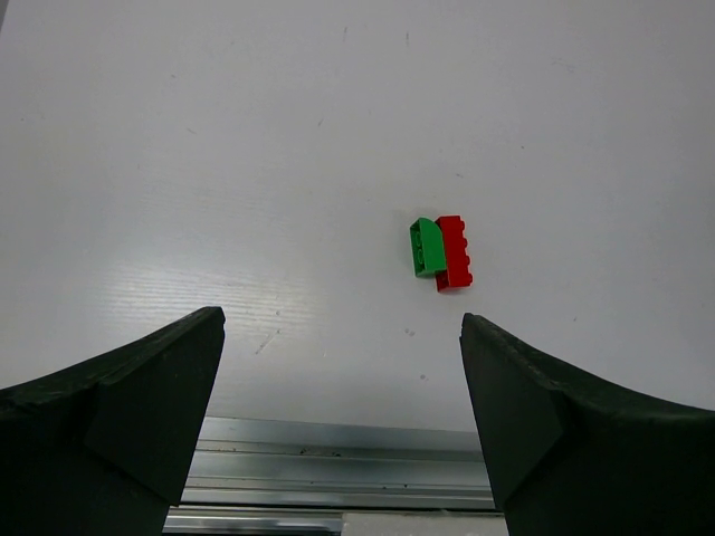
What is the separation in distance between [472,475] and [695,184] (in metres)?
0.385

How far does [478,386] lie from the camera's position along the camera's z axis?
126 mm

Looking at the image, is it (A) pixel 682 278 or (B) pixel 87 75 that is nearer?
(B) pixel 87 75

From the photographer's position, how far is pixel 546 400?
8.1cm

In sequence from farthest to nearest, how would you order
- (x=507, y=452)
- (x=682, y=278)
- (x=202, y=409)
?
(x=682, y=278) > (x=202, y=409) > (x=507, y=452)

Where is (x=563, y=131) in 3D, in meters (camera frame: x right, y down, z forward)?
(0.213, -0.146, 0.451)

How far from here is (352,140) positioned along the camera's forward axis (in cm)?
41.4

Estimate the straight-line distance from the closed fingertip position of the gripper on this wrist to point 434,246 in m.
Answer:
0.240

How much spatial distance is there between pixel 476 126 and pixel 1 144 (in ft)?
1.400

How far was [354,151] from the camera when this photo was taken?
41.2 centimetres

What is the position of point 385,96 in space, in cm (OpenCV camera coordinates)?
(2.8, -17.1, 42.7)

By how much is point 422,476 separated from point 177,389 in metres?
0.322

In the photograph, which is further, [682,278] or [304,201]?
[682,278]

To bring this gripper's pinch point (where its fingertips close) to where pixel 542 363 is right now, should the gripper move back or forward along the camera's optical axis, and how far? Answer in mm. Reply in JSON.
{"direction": "back", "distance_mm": 53}

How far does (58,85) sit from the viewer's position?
382 millimetres

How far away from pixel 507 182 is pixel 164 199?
320 mm

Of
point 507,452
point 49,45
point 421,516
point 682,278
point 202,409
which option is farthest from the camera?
point 682,278

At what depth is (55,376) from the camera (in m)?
0.087

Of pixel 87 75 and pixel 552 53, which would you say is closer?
pixel 87 75

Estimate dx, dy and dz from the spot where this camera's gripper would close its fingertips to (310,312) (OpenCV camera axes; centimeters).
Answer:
(-3.5, 1.8, 23.2)

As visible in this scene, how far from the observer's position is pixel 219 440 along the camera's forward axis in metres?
0.357

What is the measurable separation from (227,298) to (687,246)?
0.461m

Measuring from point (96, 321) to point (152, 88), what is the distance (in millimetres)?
212

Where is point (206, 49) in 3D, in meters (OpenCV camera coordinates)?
(-0.142, -0.209, 0.408)

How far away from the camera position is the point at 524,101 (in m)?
0.450

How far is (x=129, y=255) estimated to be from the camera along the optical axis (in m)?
0.367

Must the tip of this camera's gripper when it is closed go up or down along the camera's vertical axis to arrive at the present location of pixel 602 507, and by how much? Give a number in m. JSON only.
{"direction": "down", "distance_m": 0.020}
